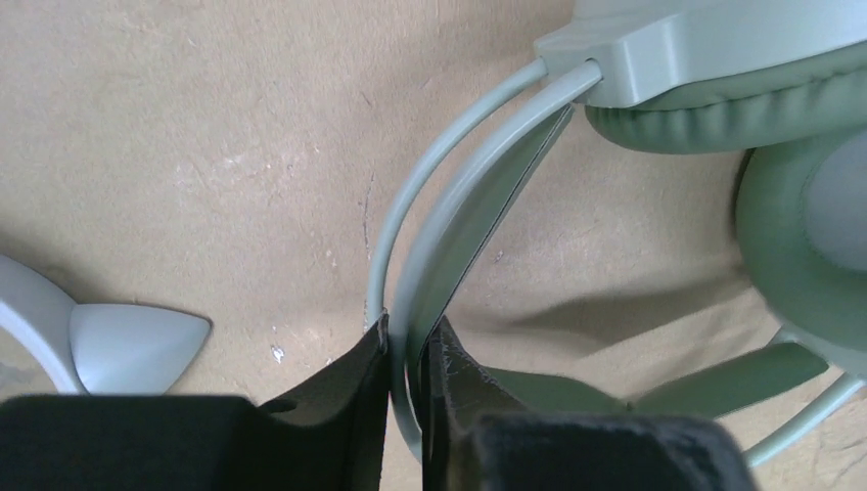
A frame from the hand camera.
Question: The white cone-shaped ear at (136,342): which way does the earcup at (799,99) have to move to get there, right or left?
Answer: left

Question: The earcup is the goal: which vertical direction on screen gets the white cone-shaped ear there?
Answer: up

Question: Looking at the earcup, would the white cone-shaped ear have to come closer to the camera or go farther from it to end up there?
Answer: closer

